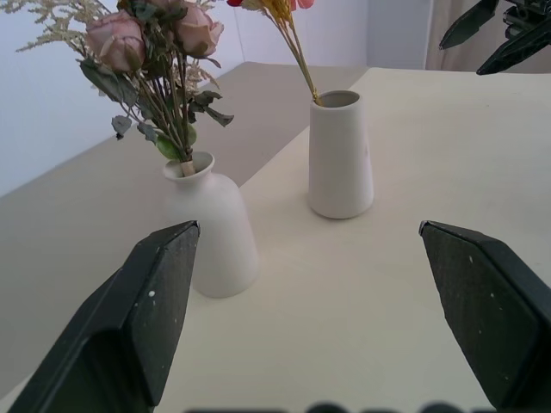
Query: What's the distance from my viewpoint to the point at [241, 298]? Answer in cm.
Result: 34.8
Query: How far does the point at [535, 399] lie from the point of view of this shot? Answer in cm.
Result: 6.1
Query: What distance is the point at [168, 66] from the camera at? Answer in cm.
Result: 25.9
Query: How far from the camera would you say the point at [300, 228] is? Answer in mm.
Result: 415
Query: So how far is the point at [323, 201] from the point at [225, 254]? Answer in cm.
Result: 14.0
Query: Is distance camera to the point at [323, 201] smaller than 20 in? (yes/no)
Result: Yes
